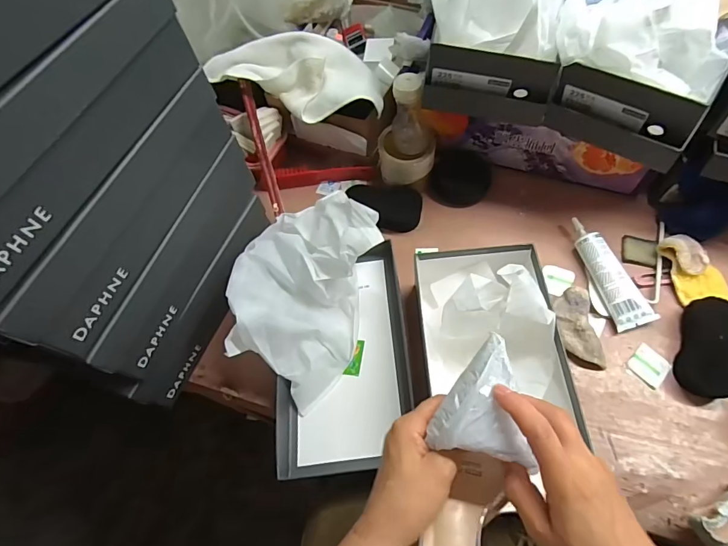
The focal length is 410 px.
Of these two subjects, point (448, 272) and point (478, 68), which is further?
point (448, 272)

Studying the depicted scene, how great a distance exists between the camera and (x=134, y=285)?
0.441 m

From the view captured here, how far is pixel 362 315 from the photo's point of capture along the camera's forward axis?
59.9 centimetres

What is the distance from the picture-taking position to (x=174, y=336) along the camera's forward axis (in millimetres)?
524

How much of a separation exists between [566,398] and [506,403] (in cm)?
20.0

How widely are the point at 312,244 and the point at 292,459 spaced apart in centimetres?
26.8

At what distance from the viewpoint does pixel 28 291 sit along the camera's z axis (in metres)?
0.339

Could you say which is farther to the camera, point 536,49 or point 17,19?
point 536,49

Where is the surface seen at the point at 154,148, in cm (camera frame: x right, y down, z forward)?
(-20.3, -12.2, 41.5)

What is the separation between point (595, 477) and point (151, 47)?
1.628ft

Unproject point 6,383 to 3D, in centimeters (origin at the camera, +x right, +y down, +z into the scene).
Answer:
(-88.6, 27.4, 110.2)

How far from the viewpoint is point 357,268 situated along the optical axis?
0.629 meters

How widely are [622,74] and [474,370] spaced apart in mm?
360

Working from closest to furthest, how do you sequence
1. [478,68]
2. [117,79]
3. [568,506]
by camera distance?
1. [568,506]
2. [117,79]
3. [478,68]

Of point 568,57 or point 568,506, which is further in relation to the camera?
point 568,57

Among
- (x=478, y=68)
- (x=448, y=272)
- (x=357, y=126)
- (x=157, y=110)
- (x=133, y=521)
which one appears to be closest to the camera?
(x=157, y=110)

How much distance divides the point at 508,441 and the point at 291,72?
602 millimetres

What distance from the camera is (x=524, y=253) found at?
0.545 m

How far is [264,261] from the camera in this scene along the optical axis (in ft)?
1.771

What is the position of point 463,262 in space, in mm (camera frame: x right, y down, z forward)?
(140, -15, 571)

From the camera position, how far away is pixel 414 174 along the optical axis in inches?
24.96

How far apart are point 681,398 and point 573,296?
178mm

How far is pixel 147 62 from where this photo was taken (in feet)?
1.240
